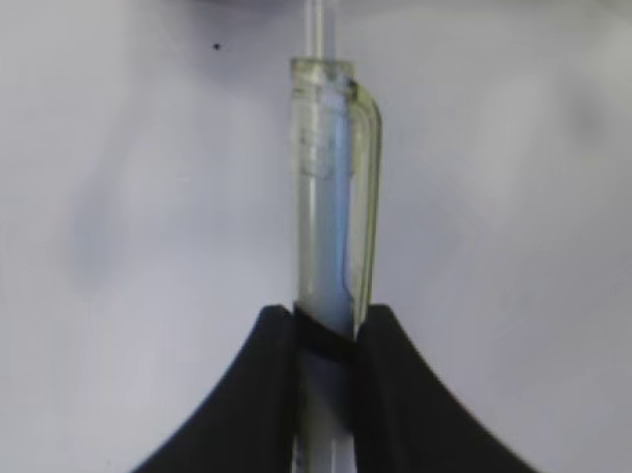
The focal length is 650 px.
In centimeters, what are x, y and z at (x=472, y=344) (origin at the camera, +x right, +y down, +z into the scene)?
(5.6, 3.9, 23.8)

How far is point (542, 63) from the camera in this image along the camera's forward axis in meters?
0.227

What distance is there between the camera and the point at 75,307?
0.232 m

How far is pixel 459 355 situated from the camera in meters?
0.238

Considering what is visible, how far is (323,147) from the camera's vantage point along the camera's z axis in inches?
3.99

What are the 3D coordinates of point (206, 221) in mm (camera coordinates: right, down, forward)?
(-38, -5, 230)

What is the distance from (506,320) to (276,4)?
0.138 meters

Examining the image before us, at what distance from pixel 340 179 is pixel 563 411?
6.97 inches

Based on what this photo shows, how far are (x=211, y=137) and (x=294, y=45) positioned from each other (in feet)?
0.141

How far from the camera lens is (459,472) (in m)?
0.071

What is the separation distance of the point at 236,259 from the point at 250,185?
0.026 metres

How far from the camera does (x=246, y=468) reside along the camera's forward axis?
0.072 meters

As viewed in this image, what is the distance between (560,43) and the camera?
0.742 feet

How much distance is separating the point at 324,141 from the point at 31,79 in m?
0.161

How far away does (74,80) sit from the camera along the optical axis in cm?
22.3

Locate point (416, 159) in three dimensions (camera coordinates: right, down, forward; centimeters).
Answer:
(3.6, -2.7, 23.0)

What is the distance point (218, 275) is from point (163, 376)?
4.0 cm

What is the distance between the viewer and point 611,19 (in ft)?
0.741
